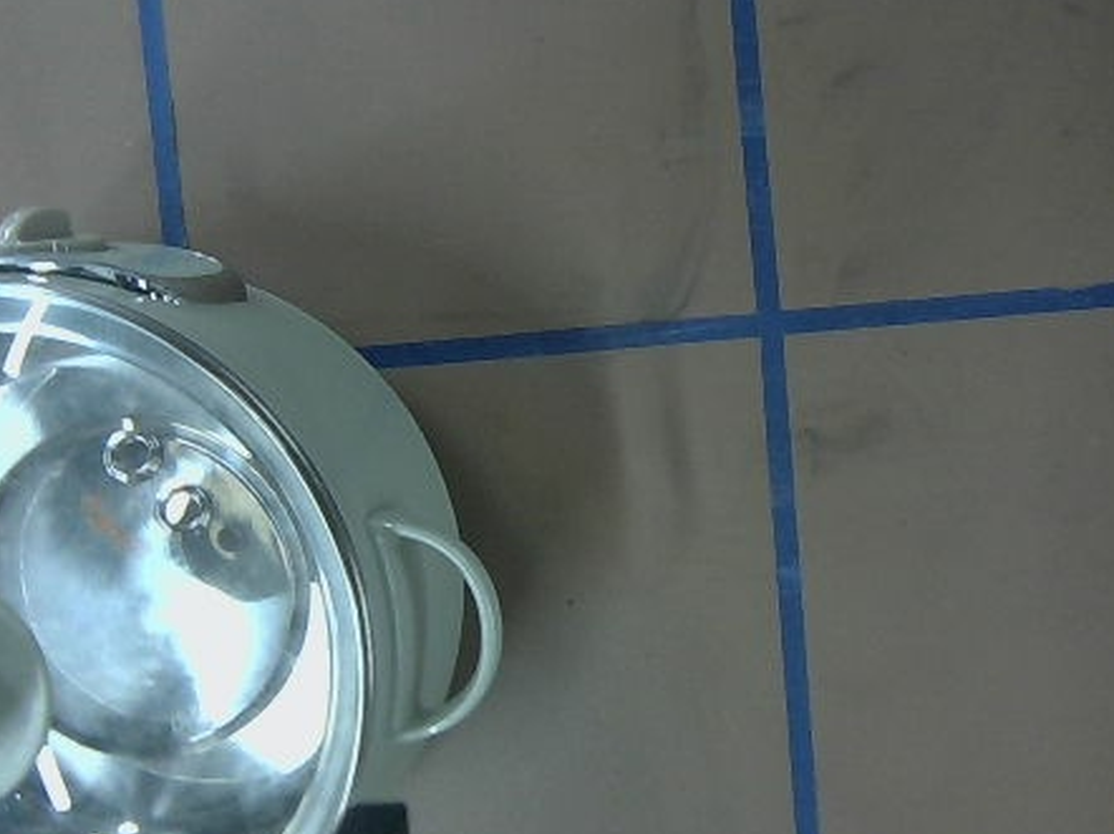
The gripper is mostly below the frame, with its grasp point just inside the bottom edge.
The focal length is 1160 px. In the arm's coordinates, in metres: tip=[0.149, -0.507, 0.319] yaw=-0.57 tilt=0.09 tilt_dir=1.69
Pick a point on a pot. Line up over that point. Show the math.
Pot: at (170, 578)
Where the gripper would land: (747, 507)
Offset right in the picture ≈ -0.223 m
Offset up in the picture ≈ -0.018 m
Picture right, in the arm's axes = (cos(yaw), sin(yaw)) = (cos(-0.57), sin(-0.57)) = (0.842, -0.540)
Picture up, in the arm's axes = (-sin(yaw), cos(yaw)) = (0.540, 0.842)
Move = offset right × picture right + offset up × picture up = -0.223 × (0.842, -0.540) + (-0.018) × (0.540, 0.842) = (-0.197, 0.105) m
New position = tip + move = (0.149, -0.507) + (-0.197, 0.105) = (-0.048, -0.402) m
Distance to move = √((-0.197)² + 0.105²) = 0.223 m
Lined up before moving (within 0.02 m)? 0.223 ≥ 0.02, so no
